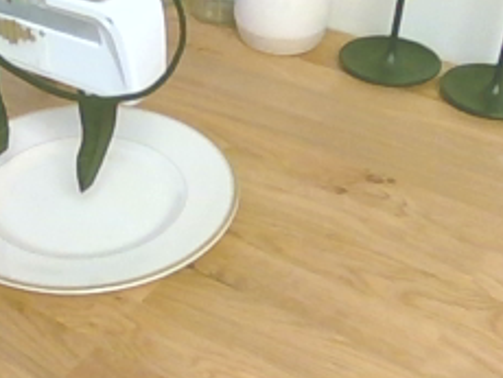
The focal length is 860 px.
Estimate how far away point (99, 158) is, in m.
0.634
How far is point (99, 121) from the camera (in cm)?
60.3
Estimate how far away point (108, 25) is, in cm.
52.8
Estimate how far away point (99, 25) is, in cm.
54.1
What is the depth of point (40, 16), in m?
0.569
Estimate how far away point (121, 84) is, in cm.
55.6
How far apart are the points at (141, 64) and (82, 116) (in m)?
0.077
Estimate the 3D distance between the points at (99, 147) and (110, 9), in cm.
12.9
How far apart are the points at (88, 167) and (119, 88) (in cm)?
8.8
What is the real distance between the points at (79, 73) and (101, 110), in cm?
3.5
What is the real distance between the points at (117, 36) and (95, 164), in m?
0.129
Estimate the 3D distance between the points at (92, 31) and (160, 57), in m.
0.048
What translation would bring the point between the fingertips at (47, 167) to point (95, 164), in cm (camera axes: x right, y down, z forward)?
4.1, 0.1, -4.0
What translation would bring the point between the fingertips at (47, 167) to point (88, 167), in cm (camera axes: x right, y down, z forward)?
3.6, 0.3, -4.5
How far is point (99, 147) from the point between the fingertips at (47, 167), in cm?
6.7
